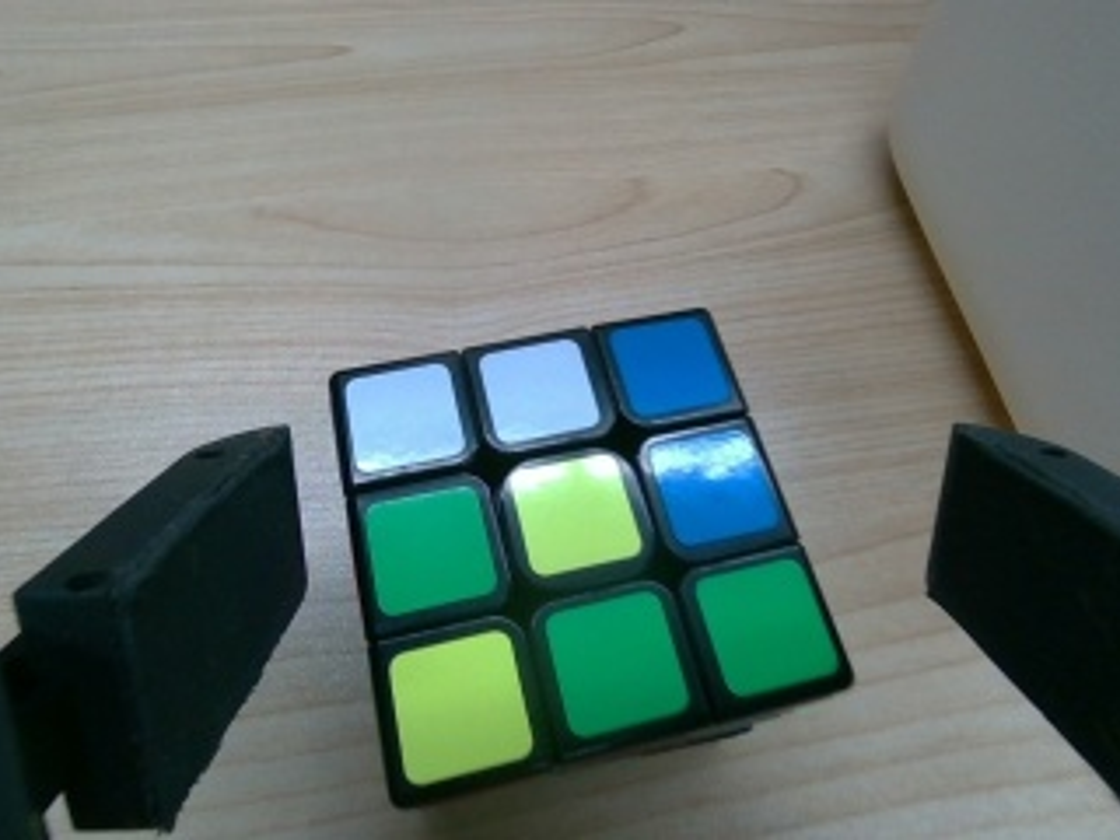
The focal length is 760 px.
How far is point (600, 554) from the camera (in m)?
0.094
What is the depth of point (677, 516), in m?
0.097
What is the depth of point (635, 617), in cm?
9.1
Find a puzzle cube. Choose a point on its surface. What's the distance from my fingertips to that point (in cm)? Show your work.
Where the fingertips would meet: at (607, 471), depth ≈ 11.4 cm
Puzzle cube: at (589, 547), depth ≈ 9.5 cm
Ahead = object depth - fingertip depth = 9.5 - 11.4 = -1.9 cm
Right of the fingertips ≈ -0.4 cm
Down from the fingertips ≈ 0.8 cm
Distance = √(ahead² + right² + down²) = √((-1.9)² + (-0.4)² + 0.8²) = 2.1 cm
